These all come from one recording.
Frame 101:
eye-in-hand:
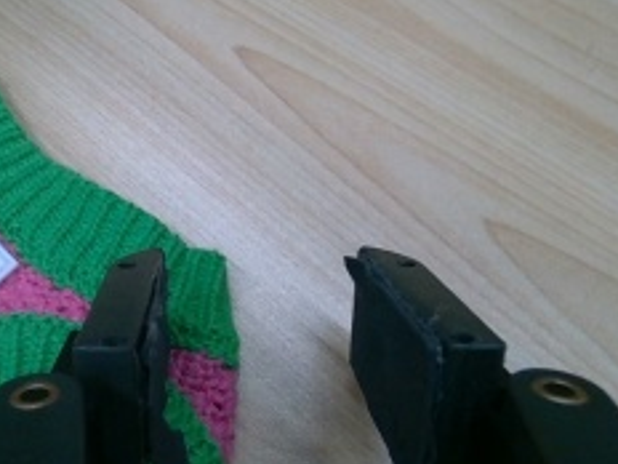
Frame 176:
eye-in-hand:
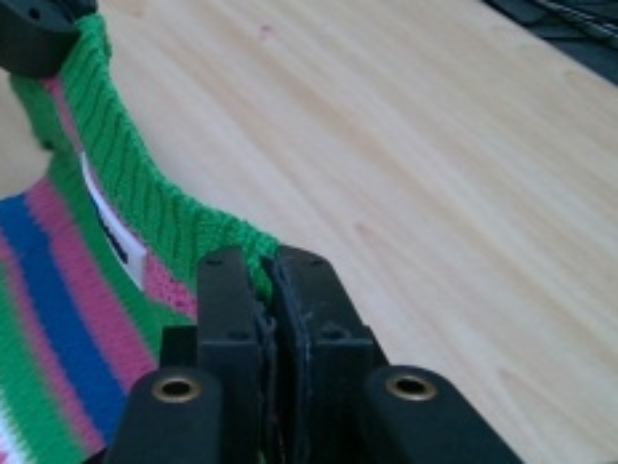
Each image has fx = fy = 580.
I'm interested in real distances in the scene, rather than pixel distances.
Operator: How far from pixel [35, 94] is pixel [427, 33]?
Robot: 241 millimeters.
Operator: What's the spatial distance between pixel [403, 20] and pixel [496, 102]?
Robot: 77 millimeters.
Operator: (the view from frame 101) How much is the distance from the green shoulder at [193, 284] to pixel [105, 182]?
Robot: 42 millimeters.
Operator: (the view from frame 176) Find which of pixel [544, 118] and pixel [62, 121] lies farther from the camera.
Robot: Pixel [544, 118].
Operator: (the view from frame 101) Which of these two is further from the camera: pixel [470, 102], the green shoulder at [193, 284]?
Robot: Pixel [470, 102].
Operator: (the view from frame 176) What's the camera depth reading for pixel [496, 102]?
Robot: 311 millimeters.
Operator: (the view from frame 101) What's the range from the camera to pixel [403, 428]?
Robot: 78 millimeters.
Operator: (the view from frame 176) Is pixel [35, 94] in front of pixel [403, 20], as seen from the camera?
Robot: Yes.
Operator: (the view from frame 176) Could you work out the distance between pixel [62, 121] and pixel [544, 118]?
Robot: 241 millimeters.
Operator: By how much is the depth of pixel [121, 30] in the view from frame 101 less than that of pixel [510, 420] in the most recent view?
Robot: 50 millimeters.
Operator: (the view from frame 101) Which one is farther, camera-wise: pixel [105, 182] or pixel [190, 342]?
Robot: Pixel [105, 182].
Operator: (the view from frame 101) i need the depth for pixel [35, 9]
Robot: 155 millimeters.
